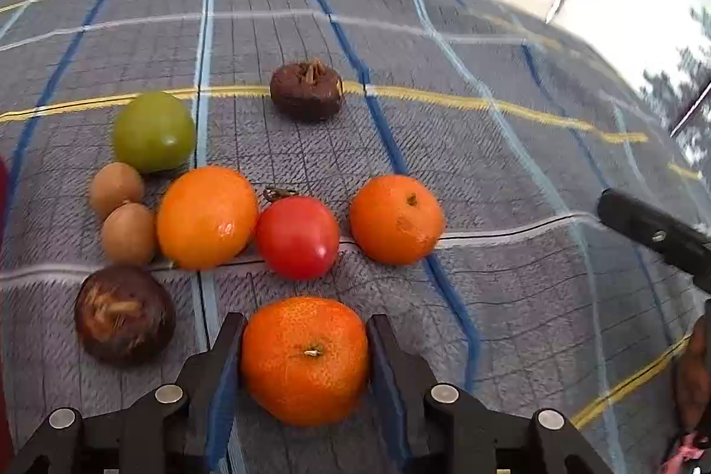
The mangosteen, as compared with the blue-grey plaid cloth at column 520, row 193, is found further to the left in the image.
To get to the spot where the mangosteen at column 124, row 315 is, the tomato at column 296, row 236 should go, by the camera's axes, 5.4 centimetres to the left, 2.5 centimetres down and 2.3 centimetres back.
In this shot, the vertical image direction of the mangosteen with respect to the blue-grey plaid cloth at column 520, row 193 is down.
the tomato at column 296, row 236 is the destination; in depth from the camera, the blue-grey plaid cloth at column 520, row 193 goes closer
